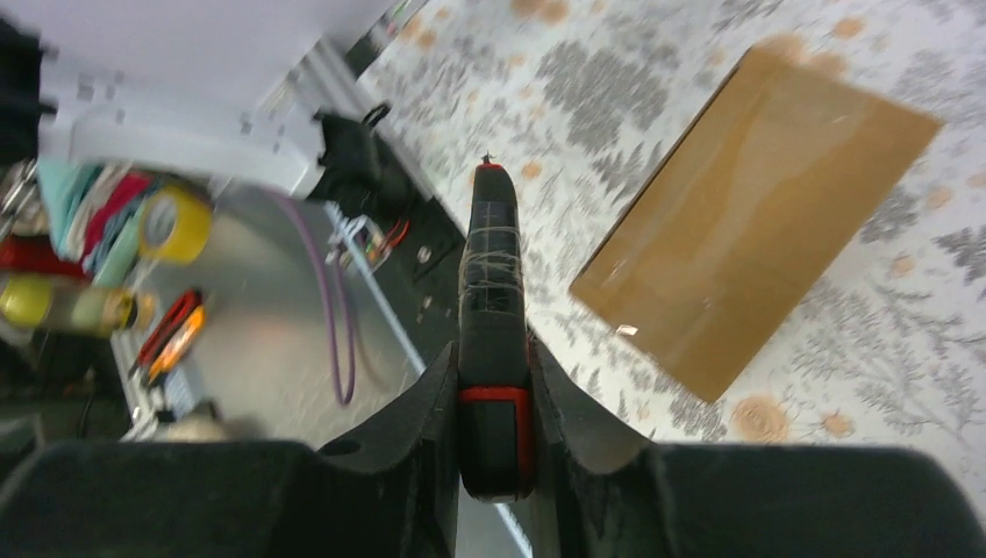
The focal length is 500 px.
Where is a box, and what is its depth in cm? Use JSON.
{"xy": [788, 159], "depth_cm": 28.8}
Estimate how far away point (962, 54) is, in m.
0.393
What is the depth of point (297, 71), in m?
0.734
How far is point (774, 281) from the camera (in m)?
0.280
